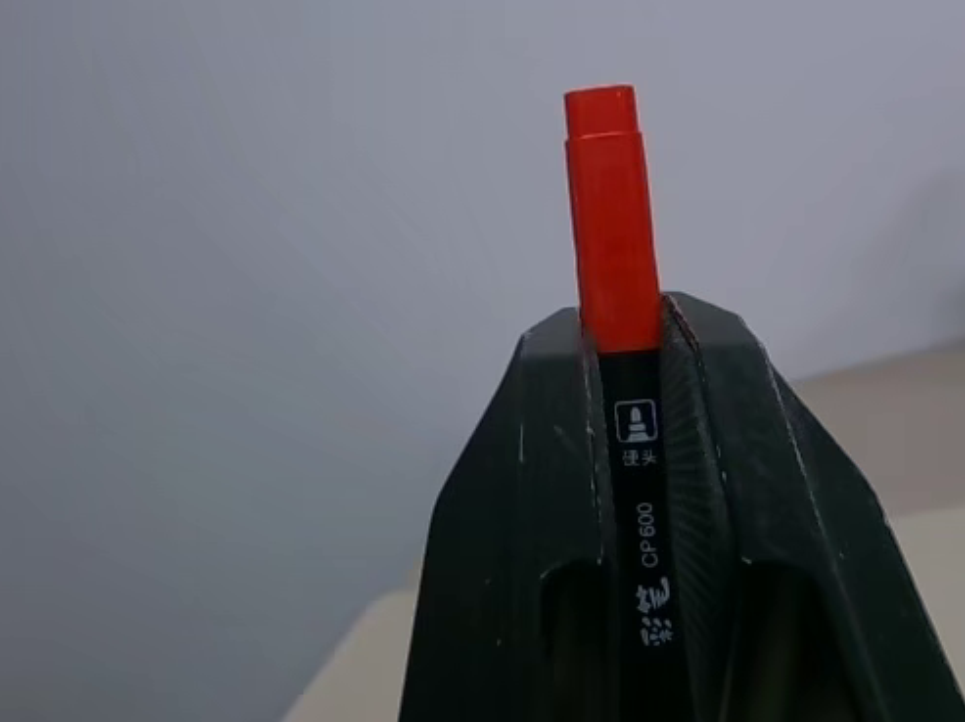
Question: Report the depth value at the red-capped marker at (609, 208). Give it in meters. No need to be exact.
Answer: 0.10

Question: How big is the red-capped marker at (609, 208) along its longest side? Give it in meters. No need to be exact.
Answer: 0.03

